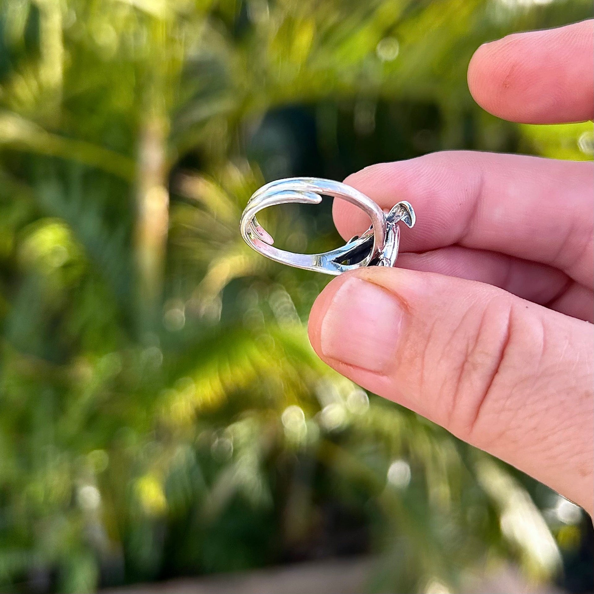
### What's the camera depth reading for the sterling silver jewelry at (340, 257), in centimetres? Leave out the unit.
13.1

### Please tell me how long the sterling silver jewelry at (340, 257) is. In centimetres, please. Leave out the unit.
2.5

